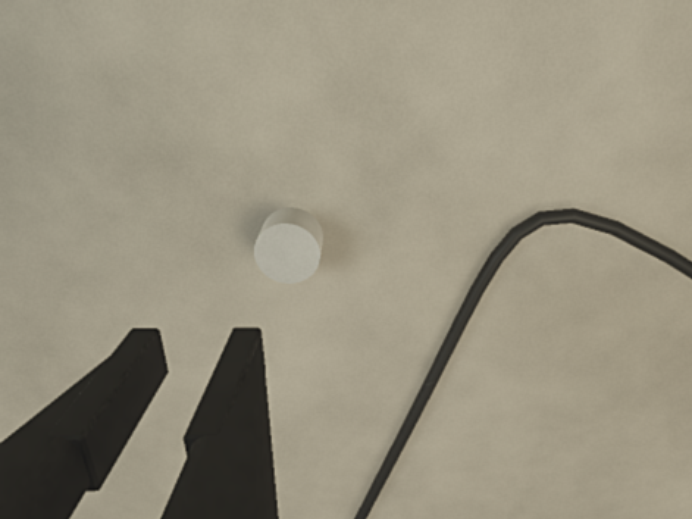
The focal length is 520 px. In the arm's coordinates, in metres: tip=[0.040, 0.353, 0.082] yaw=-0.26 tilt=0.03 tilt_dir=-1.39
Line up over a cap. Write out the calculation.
Cap: pixel (288, 246)
Spot straight below the gripper: (267, 207)
Error right in the picture ≈ 0.009 m
Error up in the picture ≈ -0.009 m
Picture right, in the arm's axes = (cos(yaw), sin(yaw)) = (cos(-0.26), sin(-0.26)) = (0.966, -0.257)
Picture up, in the arm's axes = (-sin(yaw), cos(yaw)) = (0.257, 0.966)
Move = error right · picture right + error up · picture up = 0.009 · (0.966, -0.257) + (-0.009) · (0.257, 0.966) = (0.006, -0.011) m
New position = tip + move = (0.040, 0.353) + (0.006, -0.011) = (0.046, 0.342) m
Length of the move = √(0.006² + (-0.011)²) = 0.013 m
Lined up already (within 0.02 m)? 0.013 < 0.02, so yes
